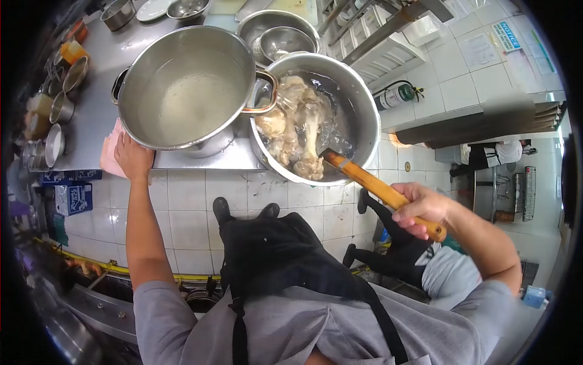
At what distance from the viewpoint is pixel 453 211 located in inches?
9.16

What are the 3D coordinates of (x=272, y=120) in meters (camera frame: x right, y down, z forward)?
(-0.040, -0.123, 0.372)

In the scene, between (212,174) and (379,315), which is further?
(212,174)

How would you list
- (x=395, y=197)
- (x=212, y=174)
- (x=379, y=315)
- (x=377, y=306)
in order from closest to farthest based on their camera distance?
(x=379, y=315)
(x=377, y=306)
(x=395, y=197)
(x=212, y=174)

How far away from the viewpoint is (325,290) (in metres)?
0.256

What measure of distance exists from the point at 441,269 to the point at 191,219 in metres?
1.594

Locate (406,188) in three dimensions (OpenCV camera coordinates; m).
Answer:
(0.211, 0.015, 0.296)

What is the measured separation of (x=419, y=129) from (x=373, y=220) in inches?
48.22

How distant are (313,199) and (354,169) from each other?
1.133 metres

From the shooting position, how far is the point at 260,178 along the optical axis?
52.24 inches

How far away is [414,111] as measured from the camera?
120.5 centimetres

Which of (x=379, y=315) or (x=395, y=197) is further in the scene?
(x=395, y=197)

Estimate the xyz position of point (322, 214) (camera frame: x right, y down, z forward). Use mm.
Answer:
(250, 284, 1507)

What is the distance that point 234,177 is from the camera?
1287mm

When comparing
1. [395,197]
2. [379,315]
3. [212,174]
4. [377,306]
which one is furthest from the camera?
[212,174]

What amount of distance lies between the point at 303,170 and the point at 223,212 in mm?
1025

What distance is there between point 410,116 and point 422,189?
1368 millimetres

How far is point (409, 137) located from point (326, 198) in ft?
4.151

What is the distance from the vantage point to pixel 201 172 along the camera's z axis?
1.214 meters

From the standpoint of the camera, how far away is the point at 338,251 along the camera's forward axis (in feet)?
5.087

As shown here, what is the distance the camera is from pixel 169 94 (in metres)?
0.289

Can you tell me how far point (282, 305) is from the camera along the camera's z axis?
21.3 centimetres
